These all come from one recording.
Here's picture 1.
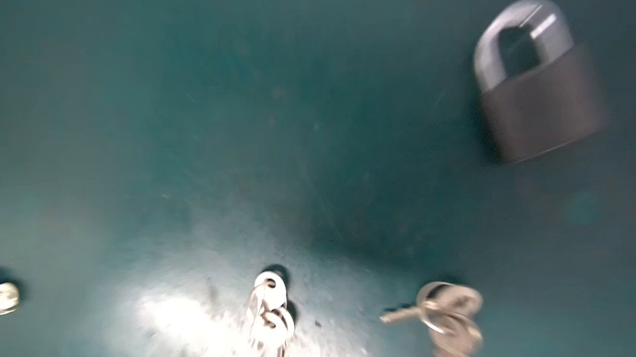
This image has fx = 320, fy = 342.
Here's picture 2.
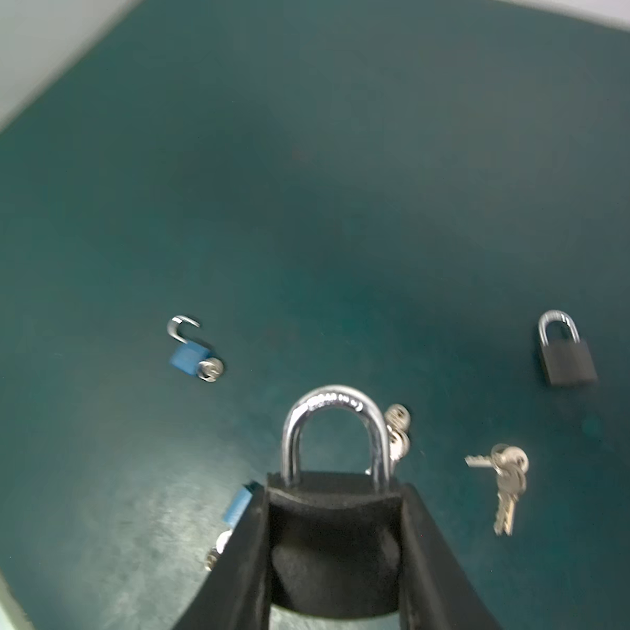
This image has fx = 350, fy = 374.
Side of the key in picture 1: right.
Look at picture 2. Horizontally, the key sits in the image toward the right.
